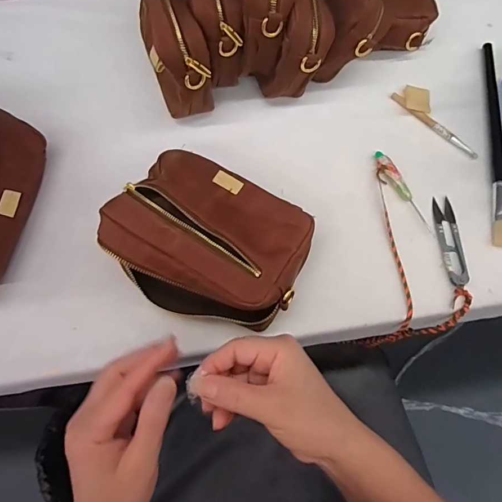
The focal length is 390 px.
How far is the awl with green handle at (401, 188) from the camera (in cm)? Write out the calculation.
Edges: (373, 154), (431, 233)
Real span across the line of sight ≈ 11.0 cm
Span in the image = √((431 - 373)² + (233 - 154)²) = 98 px
Depth = focal length · real span / span in the image = 390 · 11.0 / 98 = 43.8 cm
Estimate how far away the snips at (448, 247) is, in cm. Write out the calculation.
Edges: (434, 197), (458, 287)
Real span across the line of sight ≈ 9.9 cm
Span in the image = √((458 - 434)² + (287 - 197)²) = 93 px
Depth = focal length · real span / span in the image = 390 · 9.9 / 93 = 41.5 cm
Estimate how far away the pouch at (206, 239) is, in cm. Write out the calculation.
Edges: (108, 201), (292, 299)
Real span across the line of sight ≈ 20.2 cm
Span in the image = √((292 - 108)² + (299 - 201)²) = 208 px
Depth = focal length · real span / span in the image = 390 · 20.2 / 208 = 37.9 cm
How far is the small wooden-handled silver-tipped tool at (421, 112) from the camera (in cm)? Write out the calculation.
Edges: (393, 92), (477, 157)
Real span across the line of sight ≈ 13.2 cm
Span in the image = √((477 - 393)² + (157 - 92)²) = 106 px
Depth = focal length · real span / span in the image = 390 · 13.2 / 106 = 48.6 cm
